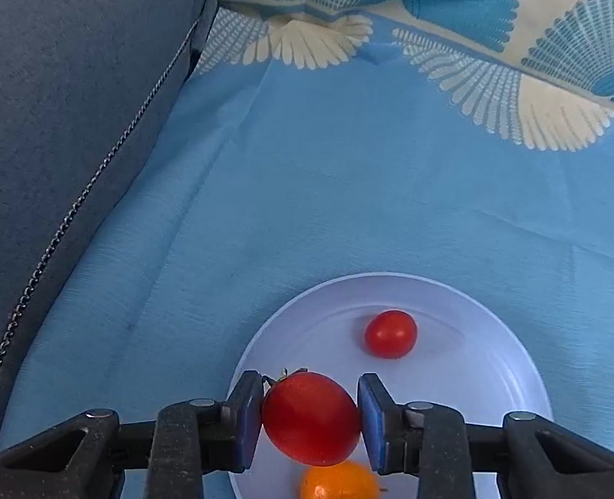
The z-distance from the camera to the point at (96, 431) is 8 cm.
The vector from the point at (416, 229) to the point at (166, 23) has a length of 27 cm.
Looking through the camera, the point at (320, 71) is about 43 cm away.
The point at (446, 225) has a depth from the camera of 35 cm.
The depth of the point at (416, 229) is 35 cm.
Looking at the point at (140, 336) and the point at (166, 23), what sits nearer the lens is the point at (140, 336).
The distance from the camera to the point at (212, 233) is 32 cm.
